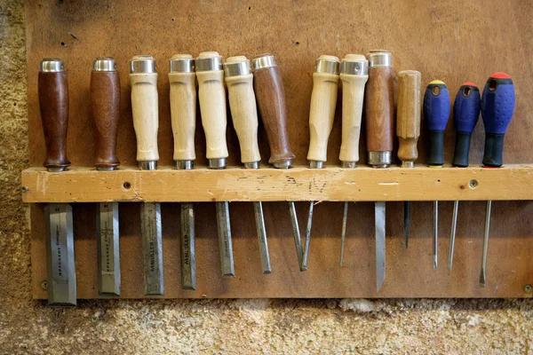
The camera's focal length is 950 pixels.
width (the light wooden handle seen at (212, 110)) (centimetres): 3
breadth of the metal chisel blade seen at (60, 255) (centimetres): 3
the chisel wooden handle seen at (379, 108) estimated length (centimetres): 14
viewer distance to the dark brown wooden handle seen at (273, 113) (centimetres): 115
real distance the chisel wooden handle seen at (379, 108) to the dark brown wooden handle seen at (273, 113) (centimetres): 13
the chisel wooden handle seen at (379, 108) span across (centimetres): 3
